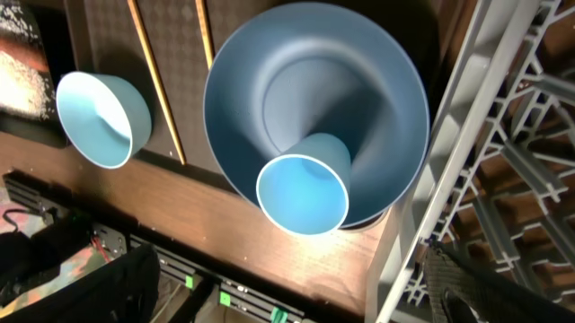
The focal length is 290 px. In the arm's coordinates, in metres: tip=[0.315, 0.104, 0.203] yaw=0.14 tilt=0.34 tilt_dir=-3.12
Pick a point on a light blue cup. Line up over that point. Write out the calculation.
Light blue cup: pixel (102, 108)
Going straight down, the gripper lands at: (358, 119)
Gap right in the picture ≈ -0.334 m
Gap up in the picture ≈ -0.014 m (measured in the arm's xy plane; from this camera angle, the point appears above the landing spot)
Picture right, in the arm's axes = (cos(yaw), sin(yaw)) = (cos(0.14), sin(0.14)) = (0.990, 0.140)
Picture up, in the arm's axes = (-sin(yaw), cos(yaw)) = (-0.140, 0.990)
Move = gap right × picture right + gap up × picture up = -0.334 × (0.990, 0.140) + (-0.014) × (-0.140, 0.990) = (-0.329, -0.061) m
New position = tip + move = (0.315, 0.104) + (-0.329, -0.061) = (-0.014, 0.043) m
Length of the move = √((-0.329)² + (-0.061)²) = 0.335 m
Lined up to begin with (within 0.02 m)? 0.335 ≥ 0.02, so no
